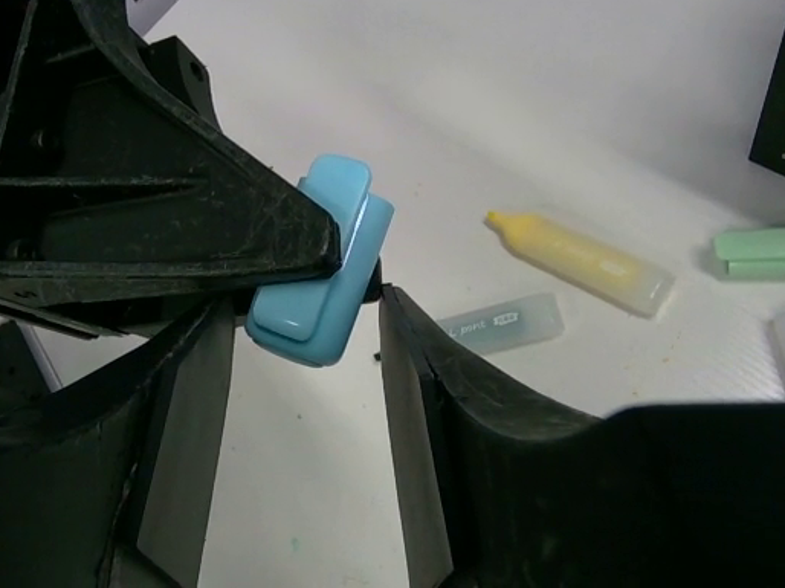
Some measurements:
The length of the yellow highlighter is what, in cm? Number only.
9.9
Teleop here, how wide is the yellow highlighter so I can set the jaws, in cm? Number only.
2.4
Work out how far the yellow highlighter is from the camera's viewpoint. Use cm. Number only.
30.6
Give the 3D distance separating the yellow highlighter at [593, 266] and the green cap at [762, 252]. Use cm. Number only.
7.2
